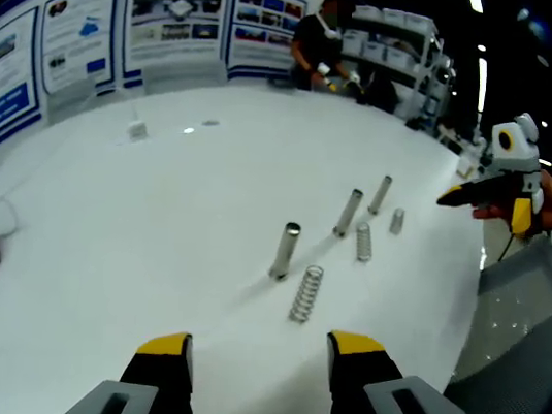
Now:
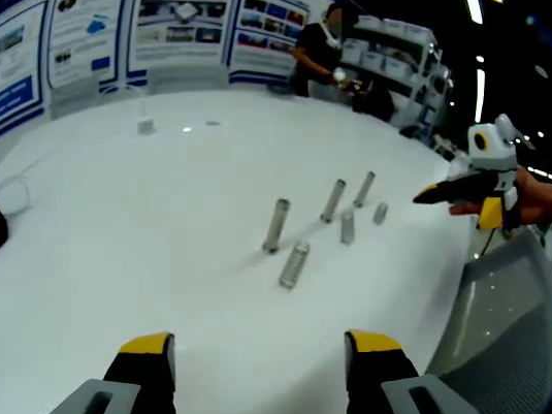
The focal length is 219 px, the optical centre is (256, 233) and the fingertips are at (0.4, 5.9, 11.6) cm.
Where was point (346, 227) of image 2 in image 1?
[362, 241]
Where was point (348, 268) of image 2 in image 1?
[365, 292]
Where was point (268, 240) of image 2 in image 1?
[276, 265]
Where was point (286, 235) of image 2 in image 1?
[296, 258]
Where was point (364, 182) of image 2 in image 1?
[380, 187]
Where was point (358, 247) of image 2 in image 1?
[375, 263]
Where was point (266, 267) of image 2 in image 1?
[275, 298]
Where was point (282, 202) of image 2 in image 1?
[291, 227]
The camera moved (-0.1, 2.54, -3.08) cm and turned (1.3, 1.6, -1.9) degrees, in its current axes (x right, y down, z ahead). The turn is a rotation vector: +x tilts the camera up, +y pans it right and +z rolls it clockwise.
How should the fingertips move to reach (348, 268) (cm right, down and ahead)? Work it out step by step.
In image 1: (365, 292)
Lens distortion: too large to triangulate
Depth by eye ≈ 21.6 cm
Right of the camera ≈ 9.8 cm
Down from the camera ≈ 3.8 cm
Offset = (right, down, depth) - fingertips = (9.8, 3.8, 21.6) - (0.4, 5.9, 11.6) = (9.4, -2.1, 10.0) cm
Is that point where the fingertips would close? no
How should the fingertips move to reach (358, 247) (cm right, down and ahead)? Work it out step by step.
In image 1: (375, 263)
Lens distortion: too large to triangulate
Depth by eye ≈ 24.3 cm
Right of the camera ≈ 12.3 cm
Down from the camera ≈ 1.7 cm
Offset = (right, down, depth) - fingertips = (12.3, 1.7, 24.3) - (0.4, 5.9, 11.6) = (11.9, -4.2, 12.7) cm
Is that point where the fingertips would close? no
